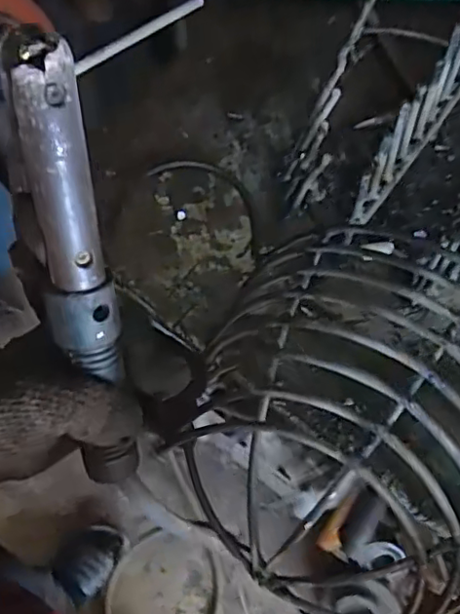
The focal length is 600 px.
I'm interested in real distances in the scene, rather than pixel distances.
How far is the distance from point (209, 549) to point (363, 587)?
29.7 centimetres

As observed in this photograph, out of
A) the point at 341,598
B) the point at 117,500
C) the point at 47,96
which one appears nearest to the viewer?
the point at 47,96

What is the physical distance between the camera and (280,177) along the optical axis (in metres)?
0.456

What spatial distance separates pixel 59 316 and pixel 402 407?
0.561ft

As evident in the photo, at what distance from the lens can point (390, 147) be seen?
1.197 feet

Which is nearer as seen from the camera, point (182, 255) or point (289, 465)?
point (182, 255)

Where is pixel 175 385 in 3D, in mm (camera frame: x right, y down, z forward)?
(-29, 42, 321)

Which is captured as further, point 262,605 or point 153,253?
point 262,605

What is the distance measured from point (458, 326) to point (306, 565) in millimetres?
909

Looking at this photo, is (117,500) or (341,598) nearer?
(341,598)

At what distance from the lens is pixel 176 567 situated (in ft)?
3.743

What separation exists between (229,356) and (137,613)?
93.7 centimetres

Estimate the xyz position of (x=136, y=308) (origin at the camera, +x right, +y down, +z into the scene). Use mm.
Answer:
(-63, 1, 410)

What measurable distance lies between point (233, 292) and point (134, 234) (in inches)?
3.24

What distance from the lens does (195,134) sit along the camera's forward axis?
1.522ft

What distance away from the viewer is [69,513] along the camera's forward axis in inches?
46.97

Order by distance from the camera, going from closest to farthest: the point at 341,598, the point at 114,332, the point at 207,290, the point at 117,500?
the point at 114,332, the point at 207,290, the point at 341,598, the point at 117,500

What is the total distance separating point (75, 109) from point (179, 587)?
1.075 metres

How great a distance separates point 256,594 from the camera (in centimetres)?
111.6

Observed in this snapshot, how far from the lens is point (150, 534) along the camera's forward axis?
44.81 inches

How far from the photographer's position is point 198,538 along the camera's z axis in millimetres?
1135

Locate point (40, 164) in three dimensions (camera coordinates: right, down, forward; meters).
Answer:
(-0.079, -0.059, 0.256)

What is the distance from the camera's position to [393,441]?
0.919ft
